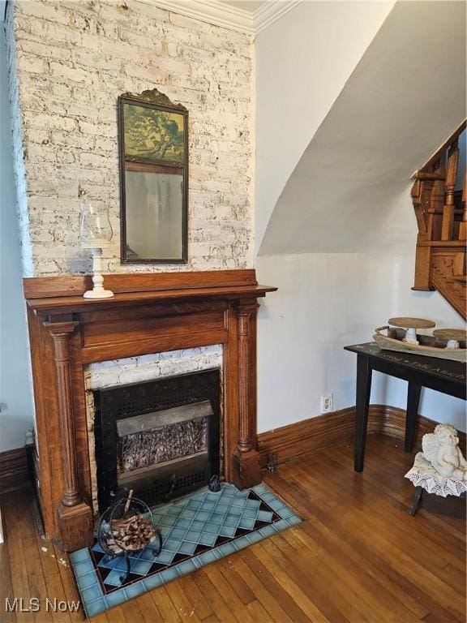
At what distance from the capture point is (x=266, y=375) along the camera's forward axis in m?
2.60

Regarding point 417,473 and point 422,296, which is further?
point 422,296

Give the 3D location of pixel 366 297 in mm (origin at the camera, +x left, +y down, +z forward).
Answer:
(-917, -98, 2936)

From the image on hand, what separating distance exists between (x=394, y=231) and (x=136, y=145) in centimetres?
172

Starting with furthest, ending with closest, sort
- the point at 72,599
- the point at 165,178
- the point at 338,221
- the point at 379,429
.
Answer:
the point at 379,429 → the point at 338,221 → the point at 165,178 → the point at 72,599

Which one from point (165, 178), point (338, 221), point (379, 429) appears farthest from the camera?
point (379, 429)

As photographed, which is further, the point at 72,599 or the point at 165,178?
the point at 165,178

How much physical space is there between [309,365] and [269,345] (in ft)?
1.19

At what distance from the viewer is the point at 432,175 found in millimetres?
2547

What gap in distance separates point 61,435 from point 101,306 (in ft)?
2.14

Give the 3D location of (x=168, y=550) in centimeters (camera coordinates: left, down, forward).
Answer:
(30, 110, 196)

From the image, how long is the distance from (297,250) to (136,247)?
1.01 m

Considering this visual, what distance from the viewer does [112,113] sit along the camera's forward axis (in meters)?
1.97

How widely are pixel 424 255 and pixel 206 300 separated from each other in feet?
4.88

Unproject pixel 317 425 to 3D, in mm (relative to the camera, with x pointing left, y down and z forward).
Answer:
(-558, 758, 2822)

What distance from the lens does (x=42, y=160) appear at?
184 centimetres

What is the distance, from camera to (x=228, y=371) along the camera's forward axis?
2.42m

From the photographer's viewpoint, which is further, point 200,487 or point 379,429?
point 379,429

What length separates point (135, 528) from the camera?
6.32ft

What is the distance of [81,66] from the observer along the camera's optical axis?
1870 millimetres

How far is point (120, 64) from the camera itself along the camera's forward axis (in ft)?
6.40

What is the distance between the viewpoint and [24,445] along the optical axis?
8.08ft

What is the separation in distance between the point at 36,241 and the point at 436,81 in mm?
1924
